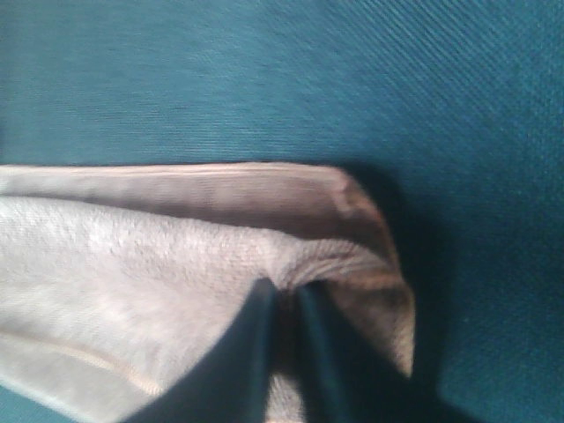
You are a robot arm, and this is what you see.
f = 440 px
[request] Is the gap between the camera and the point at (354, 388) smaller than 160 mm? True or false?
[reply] True.
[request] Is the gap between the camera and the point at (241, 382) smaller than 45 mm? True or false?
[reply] False.
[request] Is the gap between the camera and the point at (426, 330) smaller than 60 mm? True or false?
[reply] False.
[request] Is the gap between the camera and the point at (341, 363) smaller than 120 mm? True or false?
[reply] True.
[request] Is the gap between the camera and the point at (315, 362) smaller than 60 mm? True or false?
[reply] False.
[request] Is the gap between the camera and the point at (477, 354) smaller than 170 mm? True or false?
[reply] True.
